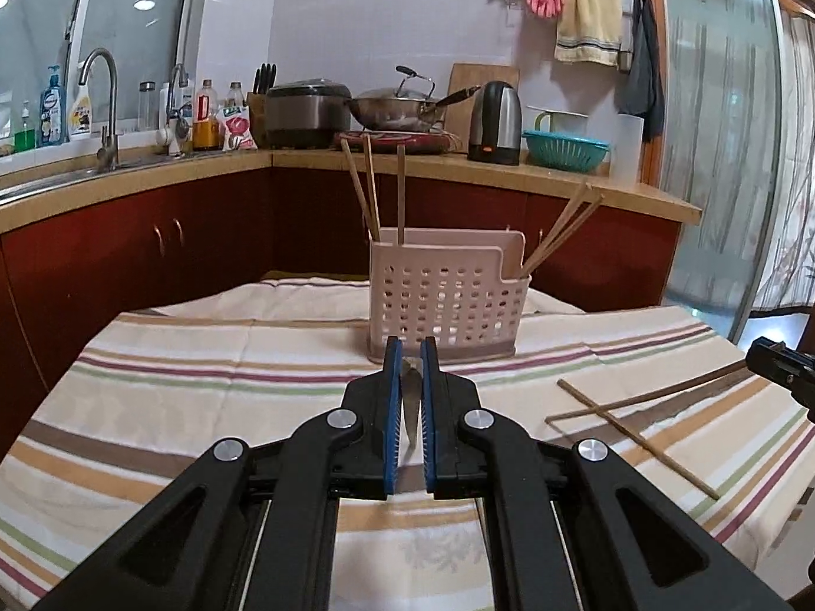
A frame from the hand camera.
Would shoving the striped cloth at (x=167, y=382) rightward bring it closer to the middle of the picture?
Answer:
yes
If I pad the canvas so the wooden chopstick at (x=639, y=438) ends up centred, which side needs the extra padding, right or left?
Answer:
right
